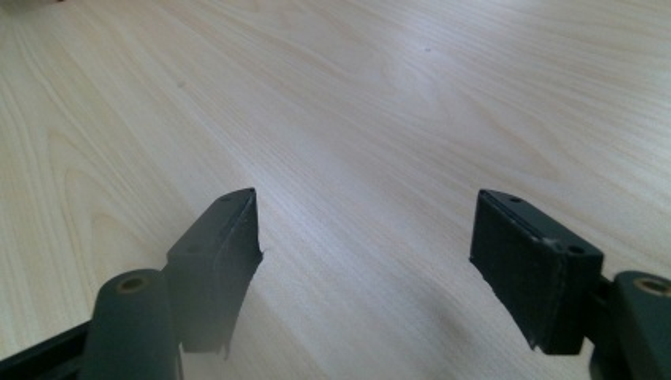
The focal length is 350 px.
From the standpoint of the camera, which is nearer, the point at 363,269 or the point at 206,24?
the point at 363,269

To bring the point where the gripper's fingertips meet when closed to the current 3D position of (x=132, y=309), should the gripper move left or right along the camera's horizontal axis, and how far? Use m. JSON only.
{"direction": "left", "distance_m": 0.043}

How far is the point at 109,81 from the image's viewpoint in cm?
23.6

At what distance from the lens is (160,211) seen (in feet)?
0.55

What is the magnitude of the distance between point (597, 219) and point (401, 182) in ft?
0.27

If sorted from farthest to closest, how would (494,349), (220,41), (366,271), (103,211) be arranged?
1. (220,41)
2. (103,211)
3. (366,271)
4. (494,349)

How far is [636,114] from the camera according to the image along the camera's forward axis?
174 mm

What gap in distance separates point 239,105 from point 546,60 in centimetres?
18.6

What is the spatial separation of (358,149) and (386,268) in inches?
2.60

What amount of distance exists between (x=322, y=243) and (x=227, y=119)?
101 mm

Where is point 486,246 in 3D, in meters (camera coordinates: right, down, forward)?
(0.041, 0.015, 0.094)

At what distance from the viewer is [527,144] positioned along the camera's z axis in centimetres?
17.0

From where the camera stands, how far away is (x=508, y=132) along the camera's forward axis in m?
0.18

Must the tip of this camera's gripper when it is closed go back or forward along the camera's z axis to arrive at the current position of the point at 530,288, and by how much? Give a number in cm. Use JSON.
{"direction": "back", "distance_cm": 3.6}

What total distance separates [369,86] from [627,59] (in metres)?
0.15

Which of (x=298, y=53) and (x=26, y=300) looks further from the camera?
(x=298, y=53)

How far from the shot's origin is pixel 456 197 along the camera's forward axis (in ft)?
0.52

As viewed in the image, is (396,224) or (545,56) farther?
(545,56)

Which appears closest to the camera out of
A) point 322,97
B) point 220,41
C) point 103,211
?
point 103,211

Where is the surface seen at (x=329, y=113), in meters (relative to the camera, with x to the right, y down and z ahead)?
(-0.003, -0.044, 0.197)

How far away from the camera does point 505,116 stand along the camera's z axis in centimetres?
18.3

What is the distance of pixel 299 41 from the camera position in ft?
0.79

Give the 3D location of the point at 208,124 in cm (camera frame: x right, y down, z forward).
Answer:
(-7.4, -3.8, 20.1)

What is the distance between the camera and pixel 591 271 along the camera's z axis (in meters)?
0.07

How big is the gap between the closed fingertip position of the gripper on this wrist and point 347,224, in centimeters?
4.4

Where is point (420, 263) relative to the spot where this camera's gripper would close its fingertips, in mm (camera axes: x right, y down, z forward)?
(26, 24, 29)

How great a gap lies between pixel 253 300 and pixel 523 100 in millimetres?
172
